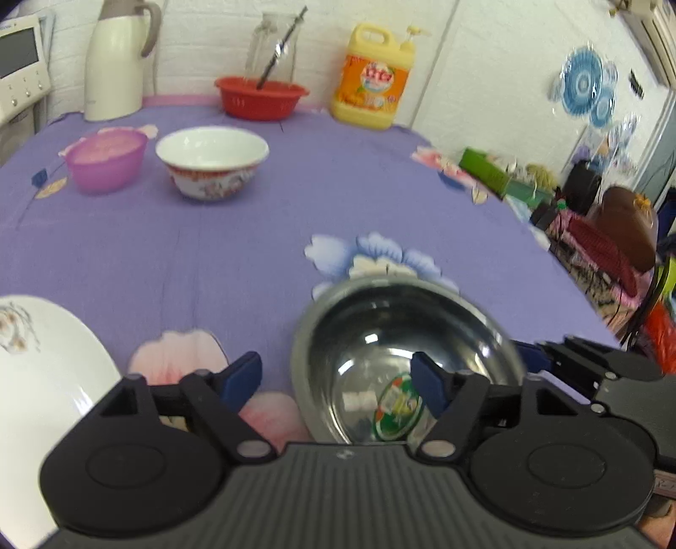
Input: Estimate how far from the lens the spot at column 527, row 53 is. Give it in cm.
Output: About 66.8 cm from the camera.
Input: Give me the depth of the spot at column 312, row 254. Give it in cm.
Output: About 26.4 cm.
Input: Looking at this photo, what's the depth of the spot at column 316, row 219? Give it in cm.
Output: It's roughly 30.5 cm from the lens.
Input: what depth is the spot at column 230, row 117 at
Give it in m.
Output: Maybe 0.484 m.
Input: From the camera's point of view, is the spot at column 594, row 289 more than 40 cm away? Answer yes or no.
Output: yes
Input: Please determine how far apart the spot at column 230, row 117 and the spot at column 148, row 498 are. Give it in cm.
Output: About 58.3 cm apart.
